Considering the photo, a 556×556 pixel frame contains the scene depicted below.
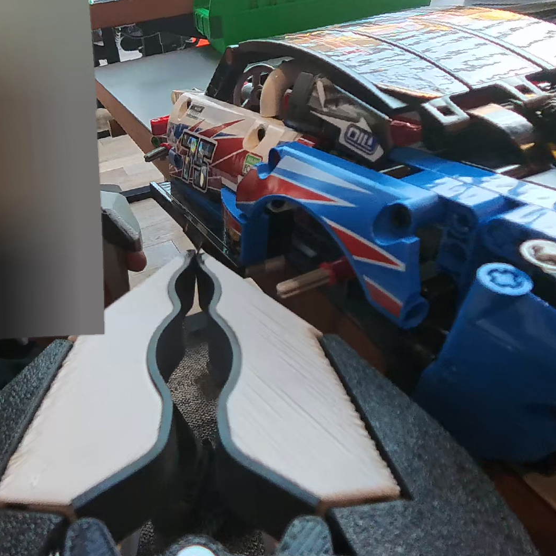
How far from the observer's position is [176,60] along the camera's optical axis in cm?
59.1

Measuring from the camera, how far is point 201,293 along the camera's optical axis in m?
0.124

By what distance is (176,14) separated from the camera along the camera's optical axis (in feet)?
2.209

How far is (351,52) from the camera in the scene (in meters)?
0.129

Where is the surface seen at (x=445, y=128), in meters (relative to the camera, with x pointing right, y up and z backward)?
(0.036, 0.034, -0.108)

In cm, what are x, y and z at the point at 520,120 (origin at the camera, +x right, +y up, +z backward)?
(5.2, 3.5, -11.1)

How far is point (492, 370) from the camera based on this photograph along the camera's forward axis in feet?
0.265

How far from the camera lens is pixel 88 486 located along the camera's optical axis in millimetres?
59

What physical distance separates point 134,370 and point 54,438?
0.020 meters

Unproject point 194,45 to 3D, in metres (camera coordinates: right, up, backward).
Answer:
(-0.153, 0.392, -0.726)

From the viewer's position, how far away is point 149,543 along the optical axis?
694 mm

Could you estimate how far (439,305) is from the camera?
3.86 inches

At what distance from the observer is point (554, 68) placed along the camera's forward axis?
130 mm
